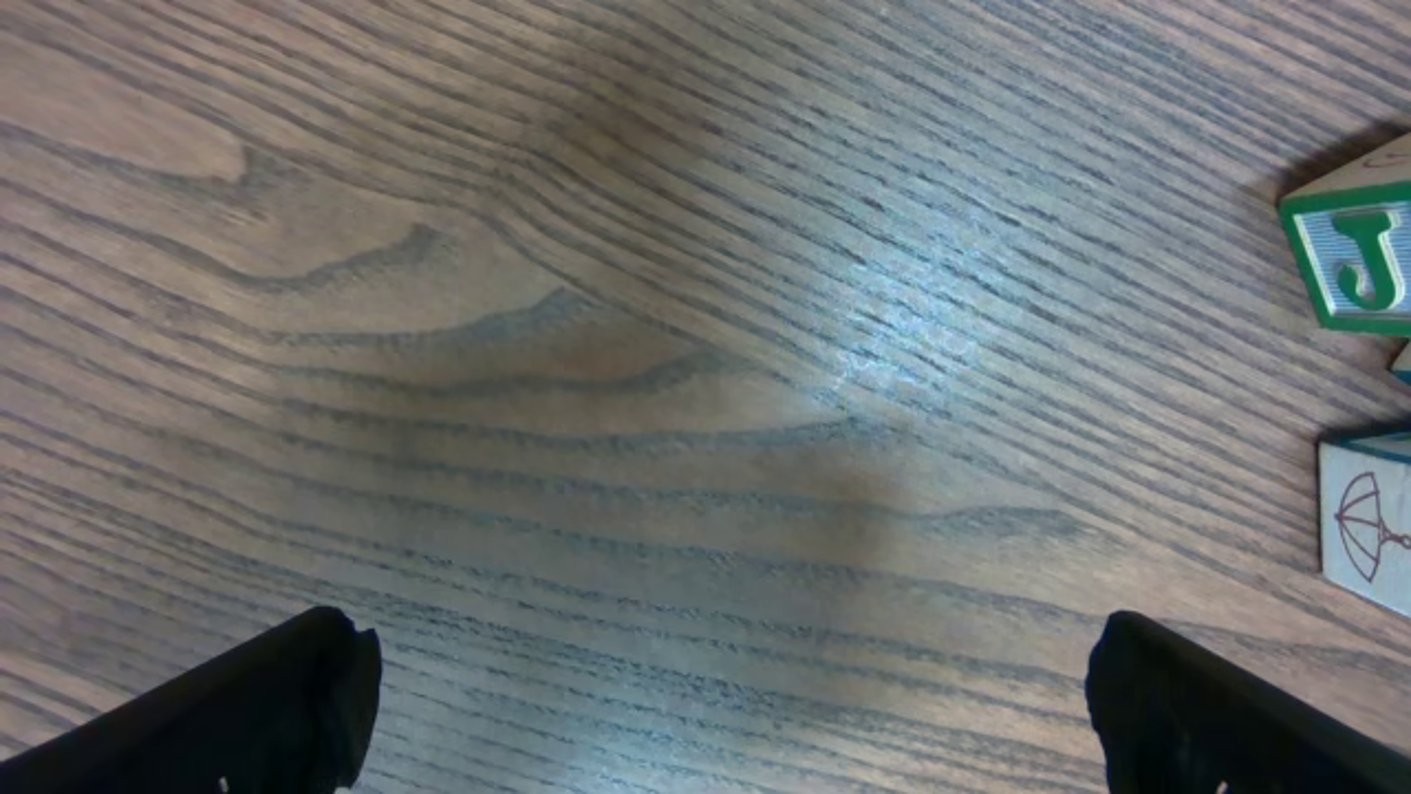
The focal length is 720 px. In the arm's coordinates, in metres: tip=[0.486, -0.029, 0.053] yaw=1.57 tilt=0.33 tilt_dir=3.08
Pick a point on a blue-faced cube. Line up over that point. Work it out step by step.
Blue-faced cube: pixel (1345, 212)
Spot straight below the gripper: (697, 522)
Gap right in the image ≈ 0.115 m
Gap up in the image ≈ 0.064 m
Image right, in the arm's axes = (cos(yaw), sin(yaw)) = (cos(1.57), sin(1.57)) = (0.001, 1.000)
Image up, in the arm's axes = (-sin(yaw), cos(yaw)) = (-1.000, 0.001)
Move = gap right * image right + gap up * image up = 0.115 * (0.001, 1.000) + 0.064 * (-1.000, 0.001) = (-0.064, 0.115) m
Goal = tip + move = (0.486, -0.029) + (-0.064, 0.115) = (0.422, 0.086) m
Distance to move = sqrt((-0.064)^2 + 0.115^2) = 0.132 m
Already lined up (within 0.02 m)? 0.132 >= 0.02, so no
